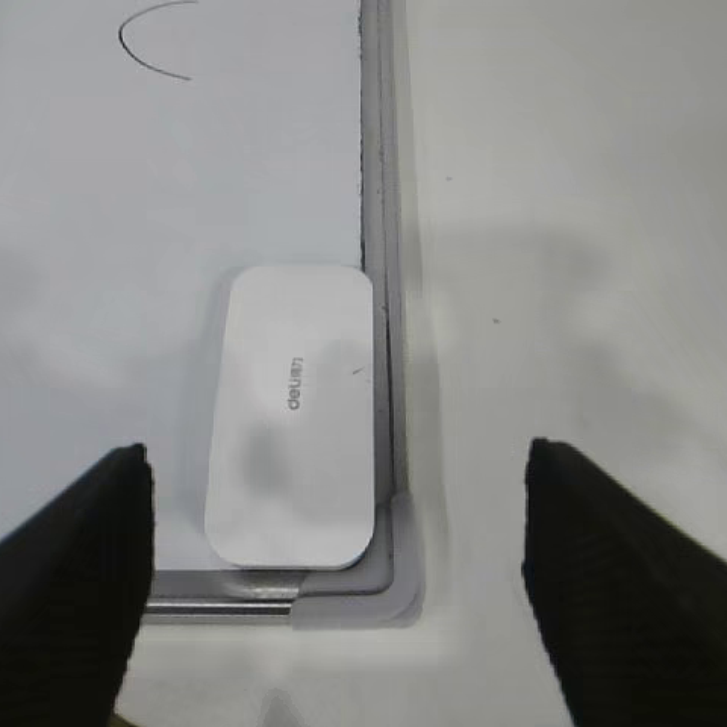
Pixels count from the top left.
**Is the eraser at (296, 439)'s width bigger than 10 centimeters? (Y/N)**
N

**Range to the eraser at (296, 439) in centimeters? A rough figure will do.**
27

